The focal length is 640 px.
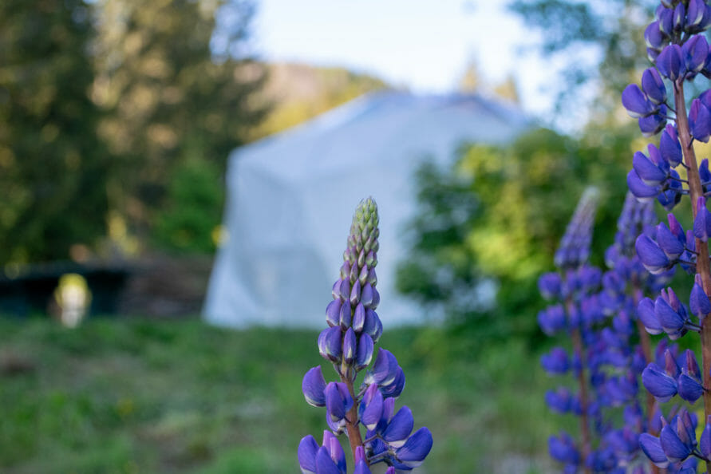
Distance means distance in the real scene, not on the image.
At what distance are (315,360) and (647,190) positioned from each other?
7.30m

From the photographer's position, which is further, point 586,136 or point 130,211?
point 130,211

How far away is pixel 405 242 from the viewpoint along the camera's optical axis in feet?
27.7

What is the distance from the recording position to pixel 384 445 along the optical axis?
0.96 meters

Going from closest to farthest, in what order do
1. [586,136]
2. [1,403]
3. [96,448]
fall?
[96,448]
[1,403]
[586,136]

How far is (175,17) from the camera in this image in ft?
83.6

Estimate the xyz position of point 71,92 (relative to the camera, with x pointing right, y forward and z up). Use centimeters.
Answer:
(-686, 1534, 350)

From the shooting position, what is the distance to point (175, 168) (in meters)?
23.7

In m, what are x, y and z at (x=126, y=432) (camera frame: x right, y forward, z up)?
(-1.88, 5.21, -1.60)

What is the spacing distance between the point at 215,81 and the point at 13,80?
1407 cm

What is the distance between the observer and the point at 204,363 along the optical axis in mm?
7504

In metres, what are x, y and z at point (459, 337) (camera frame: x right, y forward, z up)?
(1.20, 7.38, -1.17)

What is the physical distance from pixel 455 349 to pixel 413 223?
170cm

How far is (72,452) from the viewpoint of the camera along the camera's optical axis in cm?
468

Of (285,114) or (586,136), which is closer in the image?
(586,136)

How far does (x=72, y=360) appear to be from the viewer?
739cm

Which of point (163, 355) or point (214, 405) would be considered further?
point (163, 355)

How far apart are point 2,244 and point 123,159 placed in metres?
4.39

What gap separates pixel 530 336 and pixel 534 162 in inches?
73.5

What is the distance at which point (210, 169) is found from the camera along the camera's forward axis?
76.2 ft

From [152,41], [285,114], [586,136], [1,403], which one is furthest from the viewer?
[285,114]

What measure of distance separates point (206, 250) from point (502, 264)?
1659cm

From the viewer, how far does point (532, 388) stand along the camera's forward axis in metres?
5.72
